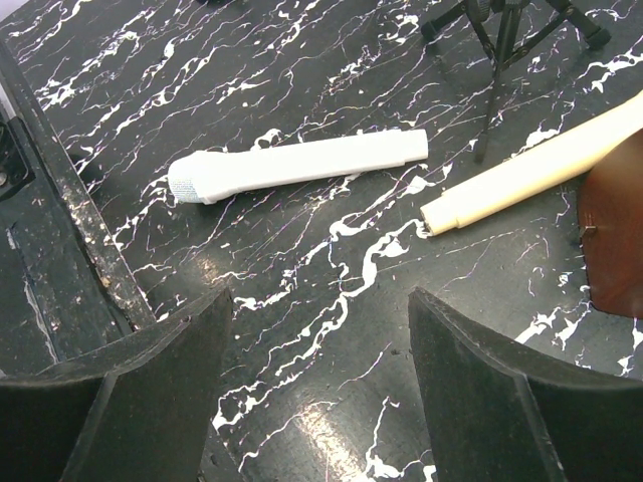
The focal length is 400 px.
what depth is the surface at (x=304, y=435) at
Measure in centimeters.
28.9 cm
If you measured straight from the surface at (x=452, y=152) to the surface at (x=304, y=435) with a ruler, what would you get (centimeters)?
26.2 cm
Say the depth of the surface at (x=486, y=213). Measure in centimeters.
29.7 cm
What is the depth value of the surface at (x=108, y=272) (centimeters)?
39.7 cm
